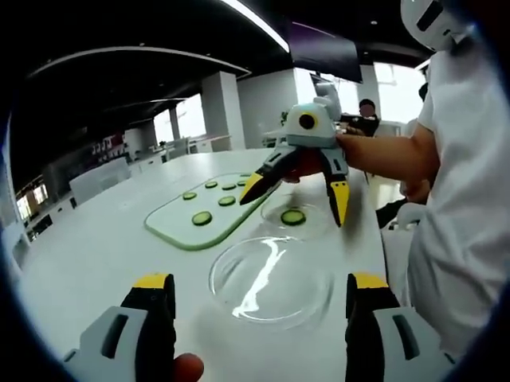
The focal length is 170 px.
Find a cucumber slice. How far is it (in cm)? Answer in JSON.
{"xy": [292, 216], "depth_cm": 22.7}
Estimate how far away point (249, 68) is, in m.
3.968
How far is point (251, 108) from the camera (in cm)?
468.2
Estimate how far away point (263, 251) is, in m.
0.182
